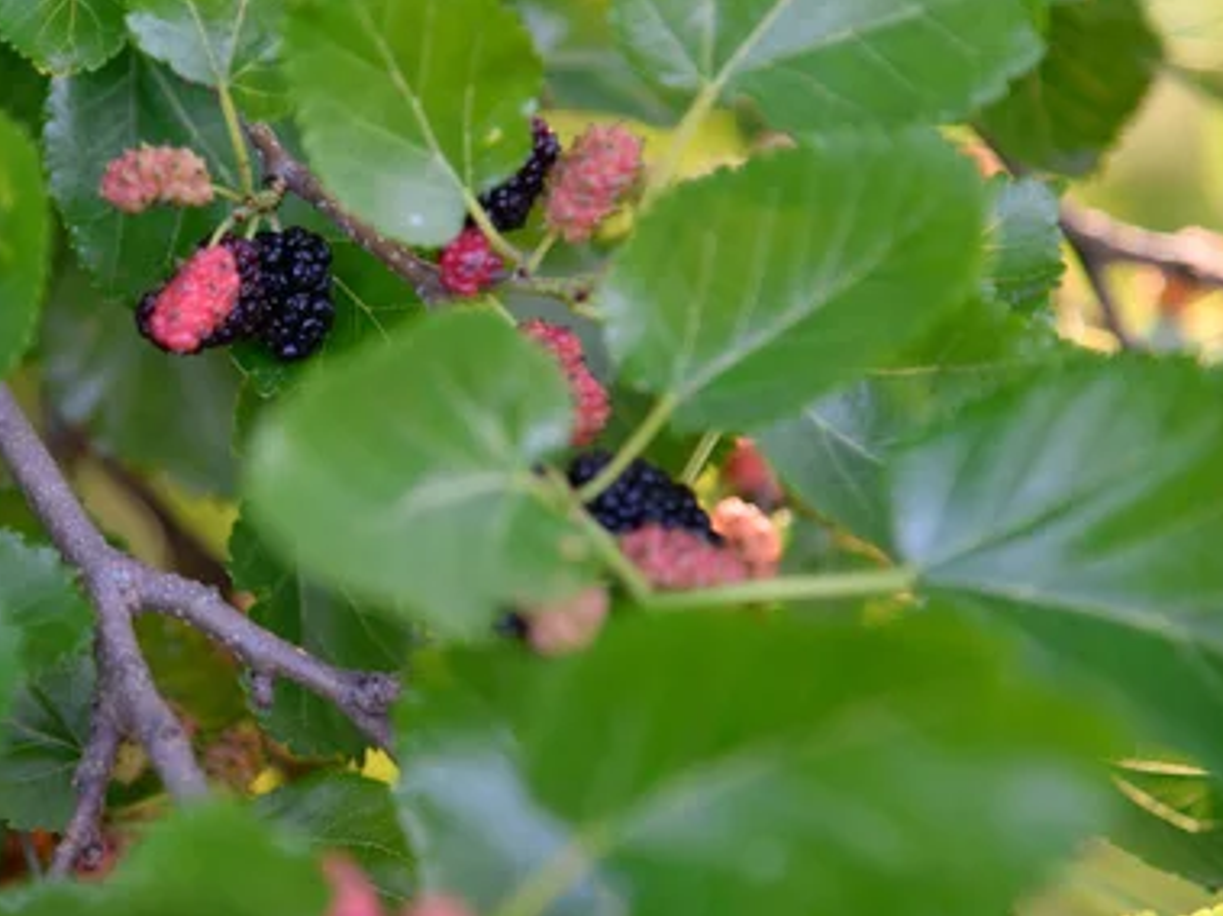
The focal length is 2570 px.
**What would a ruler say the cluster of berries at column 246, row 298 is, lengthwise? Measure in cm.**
~2.7 cm.

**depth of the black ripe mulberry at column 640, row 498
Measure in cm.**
~31.0 cm.

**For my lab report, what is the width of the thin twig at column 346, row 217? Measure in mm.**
~3 mm.

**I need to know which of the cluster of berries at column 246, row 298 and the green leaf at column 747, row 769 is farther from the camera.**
The cluster of berries.

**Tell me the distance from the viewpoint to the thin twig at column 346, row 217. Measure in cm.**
~35.9 cm.

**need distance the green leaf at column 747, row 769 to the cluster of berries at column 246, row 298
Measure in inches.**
~5.1 in.

